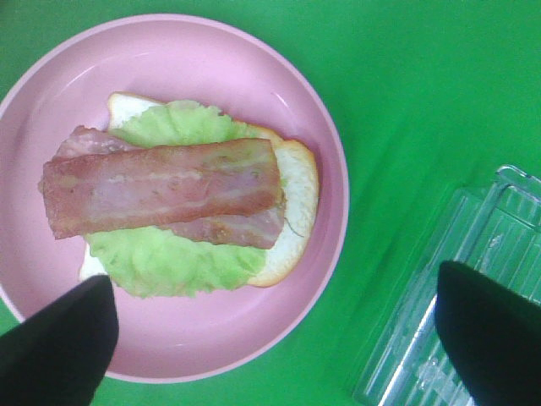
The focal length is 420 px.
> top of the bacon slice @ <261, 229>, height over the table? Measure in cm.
3.1 cm
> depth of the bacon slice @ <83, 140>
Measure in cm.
22.3 cm
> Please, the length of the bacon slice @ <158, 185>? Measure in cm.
12.6 cm
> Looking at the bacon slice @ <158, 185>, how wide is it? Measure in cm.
4.3 cm
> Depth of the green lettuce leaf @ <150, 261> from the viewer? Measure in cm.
24.6 cm
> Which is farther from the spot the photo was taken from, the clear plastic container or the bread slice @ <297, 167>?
The clear plastic container
